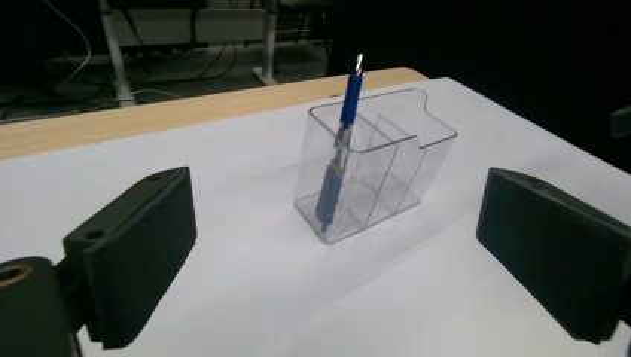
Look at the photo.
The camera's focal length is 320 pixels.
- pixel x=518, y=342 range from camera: 24.0 centimetres
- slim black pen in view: nope
